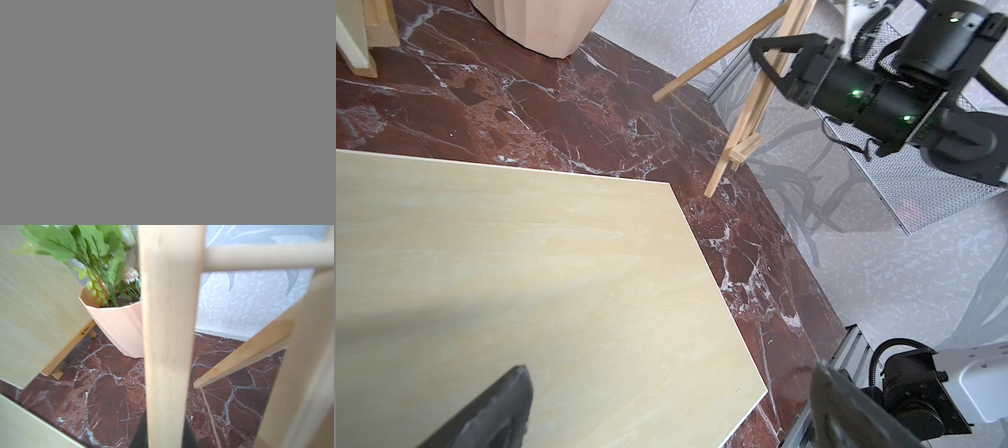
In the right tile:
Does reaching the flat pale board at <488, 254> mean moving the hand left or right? Left
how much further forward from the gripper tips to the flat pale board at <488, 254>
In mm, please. 123 millimetres
